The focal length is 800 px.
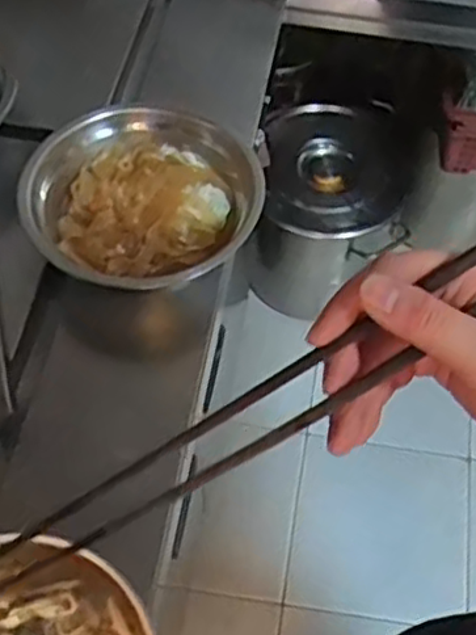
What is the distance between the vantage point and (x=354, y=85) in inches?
55.52

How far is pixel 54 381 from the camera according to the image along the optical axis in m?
0.645

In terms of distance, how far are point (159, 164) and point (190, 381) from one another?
19.2cm

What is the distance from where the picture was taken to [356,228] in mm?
1324

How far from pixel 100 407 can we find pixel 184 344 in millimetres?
90

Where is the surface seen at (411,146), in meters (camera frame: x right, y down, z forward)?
(0.319, -0.316, 1.445)

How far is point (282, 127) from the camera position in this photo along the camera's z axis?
4.763 ft

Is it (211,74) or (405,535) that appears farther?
(405,535)

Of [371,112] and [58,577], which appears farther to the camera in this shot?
[371,112]

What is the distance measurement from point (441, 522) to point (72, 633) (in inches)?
42.82

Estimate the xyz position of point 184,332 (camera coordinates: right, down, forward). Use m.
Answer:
(-0.046, 0.012, 0.694)

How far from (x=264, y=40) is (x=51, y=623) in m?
0.651

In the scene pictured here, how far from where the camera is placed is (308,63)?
1384mm

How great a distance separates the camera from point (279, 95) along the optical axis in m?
1.453

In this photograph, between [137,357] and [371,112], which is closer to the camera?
[137,357]

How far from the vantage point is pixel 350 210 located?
1317mm

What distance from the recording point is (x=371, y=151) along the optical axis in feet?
4.764

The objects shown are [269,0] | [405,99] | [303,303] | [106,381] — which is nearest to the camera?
[106,381]

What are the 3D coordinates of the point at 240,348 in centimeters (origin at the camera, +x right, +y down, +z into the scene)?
(0.6, 5.7, 150.6)

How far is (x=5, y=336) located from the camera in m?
0.632

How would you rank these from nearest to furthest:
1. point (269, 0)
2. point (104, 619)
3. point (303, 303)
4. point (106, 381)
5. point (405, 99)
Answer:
point (104, 619), point (106, 381), point (269, 0), point (405, 99), point (303, 303)

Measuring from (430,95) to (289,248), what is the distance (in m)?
0.370

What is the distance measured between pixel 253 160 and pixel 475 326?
0.402m
